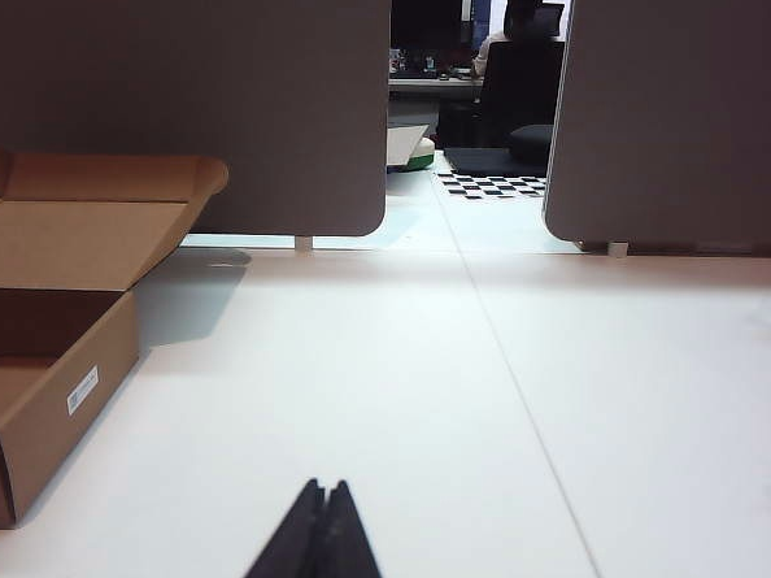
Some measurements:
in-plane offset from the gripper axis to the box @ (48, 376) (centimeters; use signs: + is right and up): [-19.3, -15.1]
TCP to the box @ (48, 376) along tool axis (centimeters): 20.1
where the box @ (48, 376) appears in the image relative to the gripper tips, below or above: above
